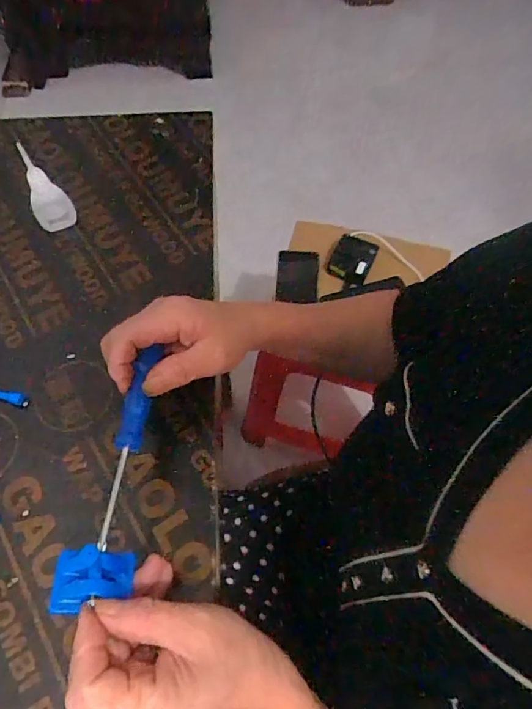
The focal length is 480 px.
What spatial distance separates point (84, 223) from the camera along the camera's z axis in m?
0.490

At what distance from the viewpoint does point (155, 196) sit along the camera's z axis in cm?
51.1

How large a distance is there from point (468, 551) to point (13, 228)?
1.606 ft

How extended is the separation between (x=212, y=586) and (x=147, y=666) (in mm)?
88

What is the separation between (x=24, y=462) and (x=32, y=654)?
133 mm

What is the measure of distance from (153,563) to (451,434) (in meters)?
0.304

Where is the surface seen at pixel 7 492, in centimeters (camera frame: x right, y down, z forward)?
(-19.6, 10.5, 36.3)

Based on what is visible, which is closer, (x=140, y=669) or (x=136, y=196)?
(x=140, y=669)

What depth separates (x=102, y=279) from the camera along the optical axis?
45.7 centimetres

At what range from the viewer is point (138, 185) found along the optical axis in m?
0.515

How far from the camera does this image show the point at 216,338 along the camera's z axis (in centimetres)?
35.4

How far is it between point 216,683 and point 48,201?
1.381 ft

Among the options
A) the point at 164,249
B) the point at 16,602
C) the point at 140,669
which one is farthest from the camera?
the point at 164,249

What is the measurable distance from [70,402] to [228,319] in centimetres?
15.6

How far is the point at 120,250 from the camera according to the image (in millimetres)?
474

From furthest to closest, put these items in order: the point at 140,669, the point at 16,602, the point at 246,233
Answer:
the point at 246,233, the point at 16,602, the point at 140,669

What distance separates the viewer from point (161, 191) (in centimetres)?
51.4

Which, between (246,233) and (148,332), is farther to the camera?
(246,233)

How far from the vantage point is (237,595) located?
54.5 centimetres

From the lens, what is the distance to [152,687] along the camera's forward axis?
23.5 cm

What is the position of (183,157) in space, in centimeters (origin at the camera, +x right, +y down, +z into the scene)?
(-9.4, -22.3, 54.1)

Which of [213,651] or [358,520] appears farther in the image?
[358,520]

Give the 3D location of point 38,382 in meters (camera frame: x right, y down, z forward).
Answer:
(-0.194, 0.024, 0.409)
